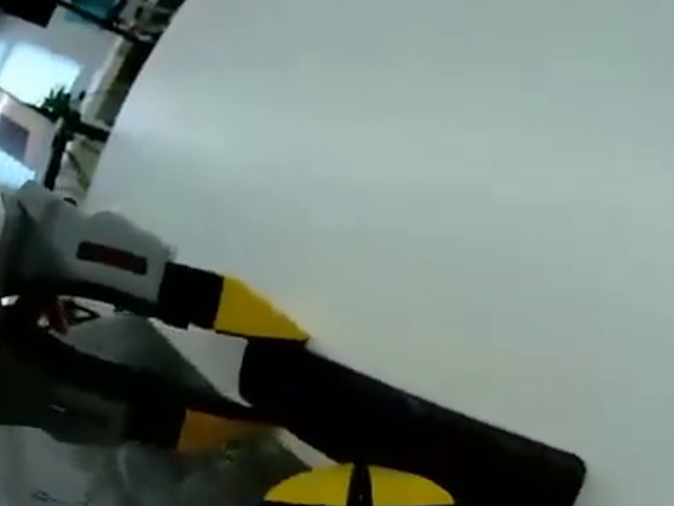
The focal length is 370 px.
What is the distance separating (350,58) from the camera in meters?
0.211

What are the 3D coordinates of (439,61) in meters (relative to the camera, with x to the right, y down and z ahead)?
(0.051, -0.101, 0.167)

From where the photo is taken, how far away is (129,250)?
109 millimetres

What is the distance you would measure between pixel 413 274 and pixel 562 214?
64 mm

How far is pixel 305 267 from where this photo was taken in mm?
184

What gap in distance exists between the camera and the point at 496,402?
112mm

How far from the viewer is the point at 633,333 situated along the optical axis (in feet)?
0.292

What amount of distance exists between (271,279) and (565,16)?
0.211 meters

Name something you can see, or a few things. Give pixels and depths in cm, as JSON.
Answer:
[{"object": "remote", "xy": [406, 441], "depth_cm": 11.9}]

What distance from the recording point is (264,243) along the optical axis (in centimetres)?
21.0

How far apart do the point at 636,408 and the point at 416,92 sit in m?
0.168

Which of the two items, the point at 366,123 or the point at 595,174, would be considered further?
the point at 366,123

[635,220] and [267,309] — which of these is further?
[267,309]

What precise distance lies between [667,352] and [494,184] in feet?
0.300

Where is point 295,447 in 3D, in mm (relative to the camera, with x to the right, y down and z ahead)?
(-20, 88, 149)

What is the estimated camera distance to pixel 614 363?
9.1 centimetres

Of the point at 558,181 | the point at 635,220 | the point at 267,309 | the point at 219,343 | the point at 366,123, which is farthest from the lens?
the point at 219,343

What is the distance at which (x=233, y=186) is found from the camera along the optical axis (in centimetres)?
24.9
